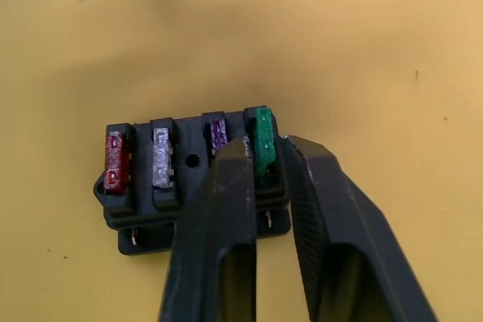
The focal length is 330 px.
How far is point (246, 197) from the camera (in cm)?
6.7
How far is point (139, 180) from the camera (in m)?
0.11
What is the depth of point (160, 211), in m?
0.10
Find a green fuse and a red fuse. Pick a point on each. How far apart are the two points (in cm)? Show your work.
Green fuse: at (265, 147), depth ≈ 10.6 cm
Red fuse: at (117, 159), depth ≈ 10.6 cm
Difference across the image ≈ 4.8 cm
Depth difference = 10.6 - 10.6 = 0.0 cm
Total distance = √(difference across the image² + depth difference²) = √(4.8² + 0.0²) = 4.8 cm
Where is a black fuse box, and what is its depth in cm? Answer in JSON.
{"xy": [142, 211], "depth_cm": 10.5}
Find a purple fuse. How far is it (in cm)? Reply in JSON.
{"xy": [218, 135], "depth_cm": 11.2}
